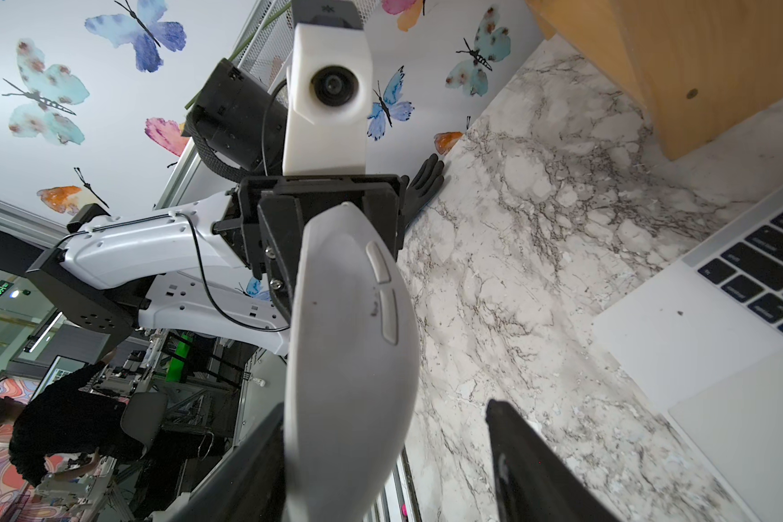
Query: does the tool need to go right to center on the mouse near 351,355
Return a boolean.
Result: false
